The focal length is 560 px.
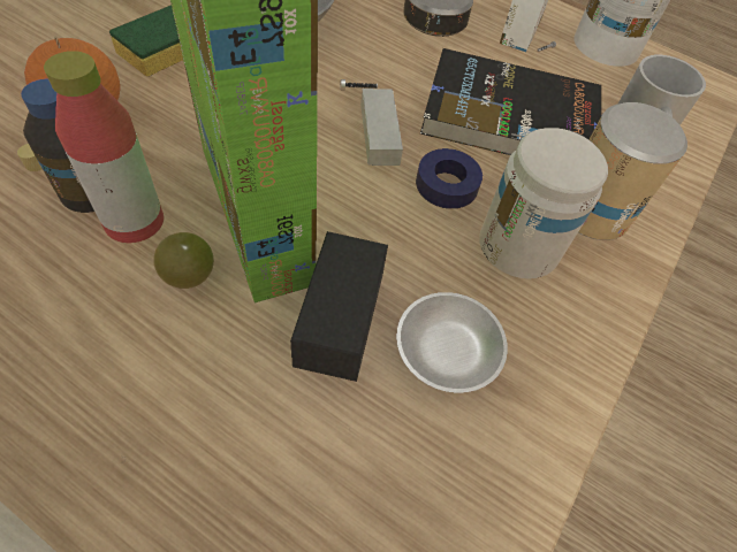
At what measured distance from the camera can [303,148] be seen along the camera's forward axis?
1.115 feet

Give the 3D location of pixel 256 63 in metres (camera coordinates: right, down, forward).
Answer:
(-0.056, -0.107, 0.281)

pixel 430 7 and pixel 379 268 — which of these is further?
pixel 430 7

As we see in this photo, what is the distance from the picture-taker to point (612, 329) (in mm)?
472

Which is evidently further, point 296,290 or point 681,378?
point 681,378

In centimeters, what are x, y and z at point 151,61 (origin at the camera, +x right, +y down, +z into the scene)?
(-22.8, -22.6, 59.4)

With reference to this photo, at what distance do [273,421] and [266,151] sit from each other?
0.194m

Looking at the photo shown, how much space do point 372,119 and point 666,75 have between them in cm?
30.6

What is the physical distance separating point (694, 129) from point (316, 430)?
1.833 ft

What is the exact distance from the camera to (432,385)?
1.344 feet

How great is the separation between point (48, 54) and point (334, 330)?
14.34 inches

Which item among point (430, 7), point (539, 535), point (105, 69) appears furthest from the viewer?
point (430, 7)

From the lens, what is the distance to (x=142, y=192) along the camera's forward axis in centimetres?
44.9

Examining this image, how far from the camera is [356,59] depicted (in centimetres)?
65.5

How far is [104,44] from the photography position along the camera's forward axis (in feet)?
2.064

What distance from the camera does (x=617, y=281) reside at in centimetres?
50.2

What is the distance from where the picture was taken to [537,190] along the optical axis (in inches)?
16.15
